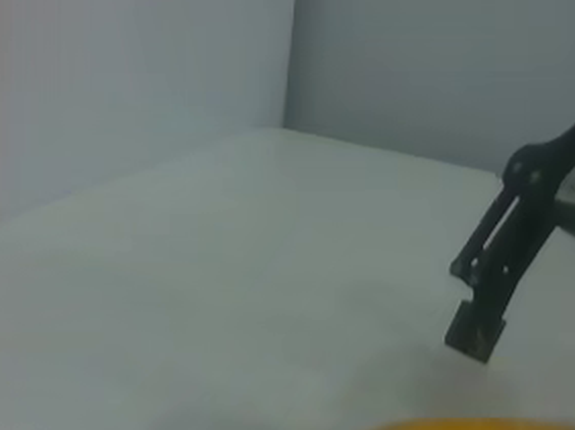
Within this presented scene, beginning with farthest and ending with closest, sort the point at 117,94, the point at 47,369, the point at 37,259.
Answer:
the point at 117,94 → the point at 37,259 → the point at 47,369

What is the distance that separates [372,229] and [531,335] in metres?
0.179

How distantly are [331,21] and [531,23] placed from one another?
16.8 centimetres

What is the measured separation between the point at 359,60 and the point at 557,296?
0.380 meters

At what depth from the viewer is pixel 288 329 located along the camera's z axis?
0.644m

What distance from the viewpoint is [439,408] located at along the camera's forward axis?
0.572 meters

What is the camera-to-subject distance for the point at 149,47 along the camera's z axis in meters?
0.881

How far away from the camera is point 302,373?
593 mm

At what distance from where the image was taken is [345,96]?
1069 millimetres

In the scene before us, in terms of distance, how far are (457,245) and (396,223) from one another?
0.162 ft

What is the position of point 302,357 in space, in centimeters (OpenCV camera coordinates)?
(0.8, 7.1, 61.2)

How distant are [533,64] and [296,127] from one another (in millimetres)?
213

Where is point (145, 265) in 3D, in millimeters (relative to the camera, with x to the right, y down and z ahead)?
(-82, 29, 713)

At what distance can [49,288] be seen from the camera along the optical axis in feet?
2.178

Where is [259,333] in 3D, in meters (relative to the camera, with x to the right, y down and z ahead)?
(-0.014, 0.061, 0.635)

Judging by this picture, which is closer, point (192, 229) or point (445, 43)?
point (192, 229)

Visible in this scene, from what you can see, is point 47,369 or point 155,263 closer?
point 47,369

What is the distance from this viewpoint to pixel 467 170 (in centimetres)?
99.1

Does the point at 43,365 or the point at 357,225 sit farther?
the point at 357,225

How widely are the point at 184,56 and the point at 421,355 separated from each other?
1.247 feet

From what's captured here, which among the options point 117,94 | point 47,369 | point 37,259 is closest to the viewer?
point 47,369

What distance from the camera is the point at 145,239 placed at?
0.756 metres

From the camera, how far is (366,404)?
56.9 cm
